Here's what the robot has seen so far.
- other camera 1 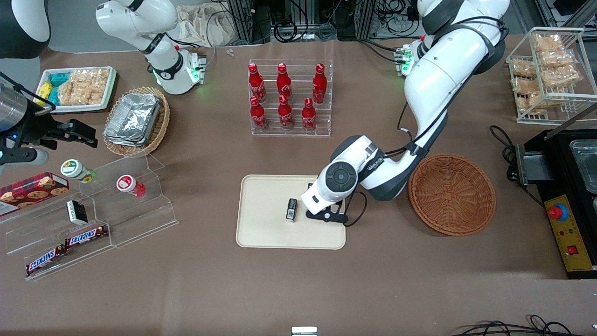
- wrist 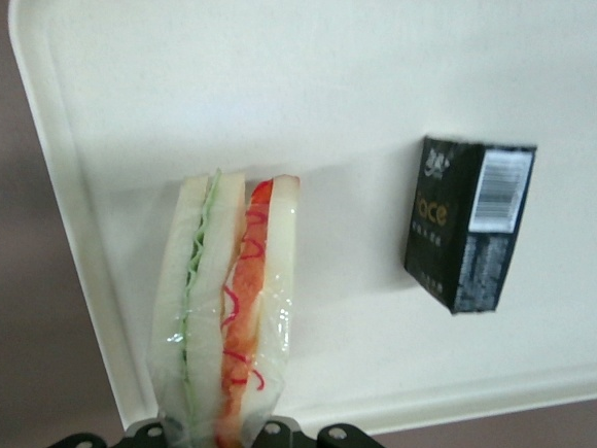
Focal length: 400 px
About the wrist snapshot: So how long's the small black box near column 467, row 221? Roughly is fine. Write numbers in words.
Eight centimetres

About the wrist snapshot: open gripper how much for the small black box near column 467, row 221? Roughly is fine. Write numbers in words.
Five centimetres

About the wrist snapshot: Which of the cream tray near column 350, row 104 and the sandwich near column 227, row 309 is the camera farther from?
The cream tray

